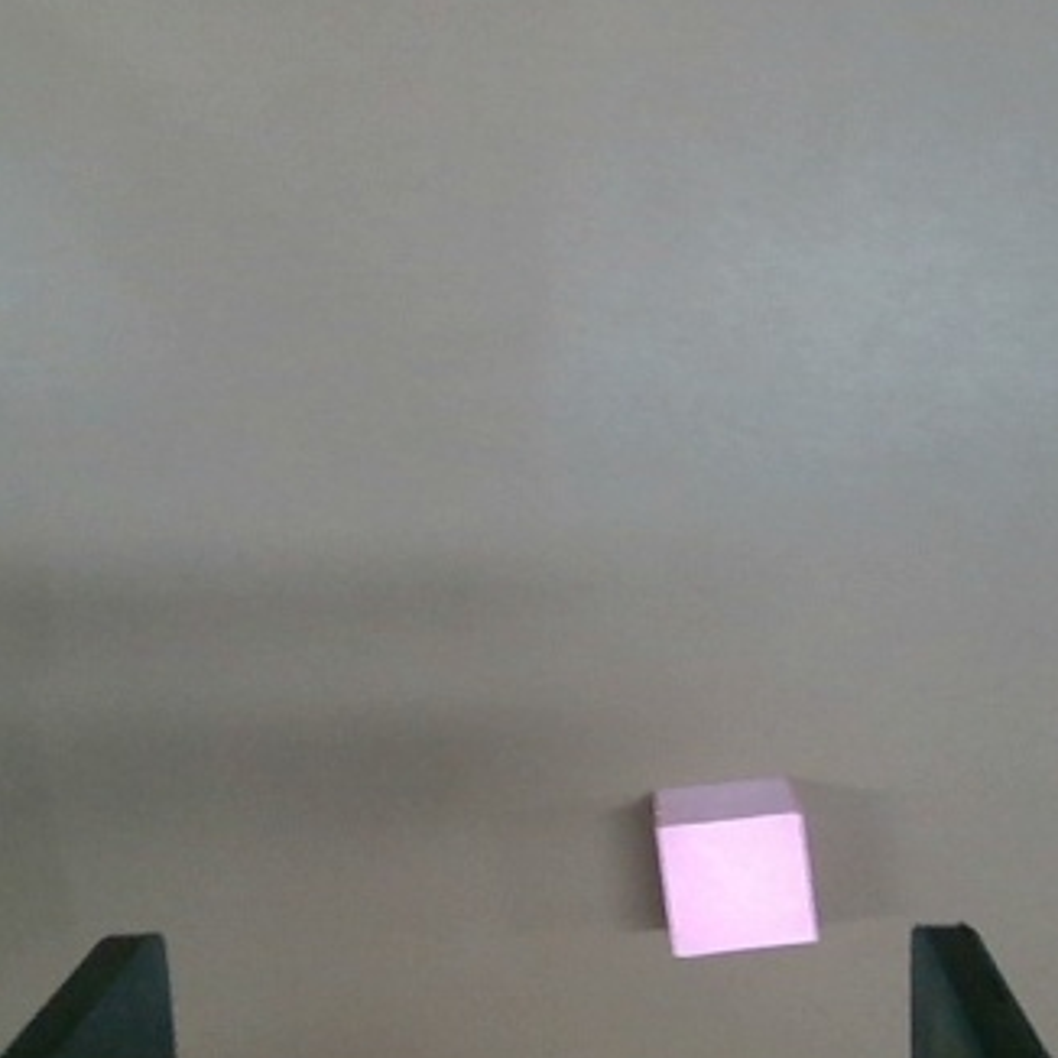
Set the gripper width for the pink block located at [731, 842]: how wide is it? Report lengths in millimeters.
63
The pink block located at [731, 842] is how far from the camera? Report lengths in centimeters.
54.9
